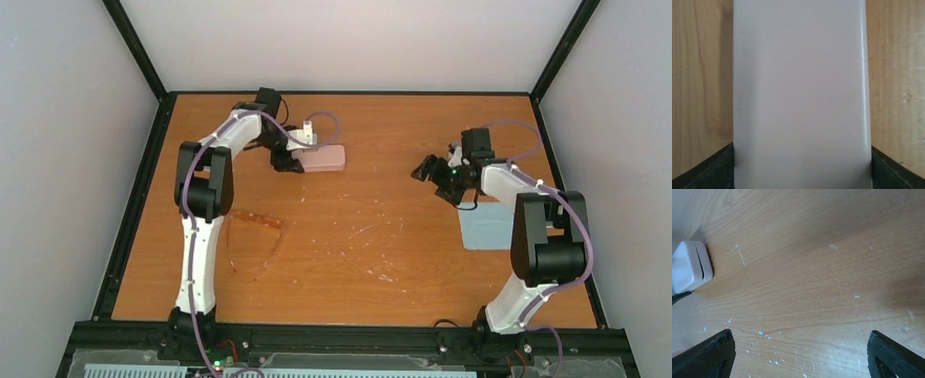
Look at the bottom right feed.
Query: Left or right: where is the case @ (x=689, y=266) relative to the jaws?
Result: left
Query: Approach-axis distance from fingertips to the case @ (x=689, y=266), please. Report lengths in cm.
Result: about 15.2 cm
